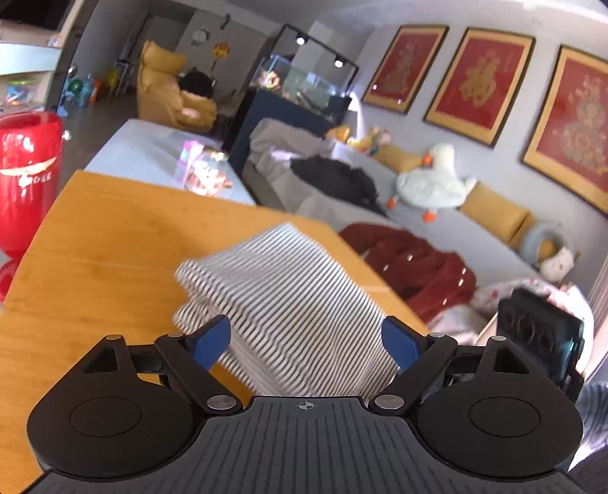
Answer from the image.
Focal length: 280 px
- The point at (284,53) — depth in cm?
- 365 centimeters
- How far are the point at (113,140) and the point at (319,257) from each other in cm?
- 113 centimeters
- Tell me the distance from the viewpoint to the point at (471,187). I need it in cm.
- 155 centimeters
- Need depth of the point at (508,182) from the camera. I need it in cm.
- 139 centimeters
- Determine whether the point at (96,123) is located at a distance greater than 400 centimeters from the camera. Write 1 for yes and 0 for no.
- 0
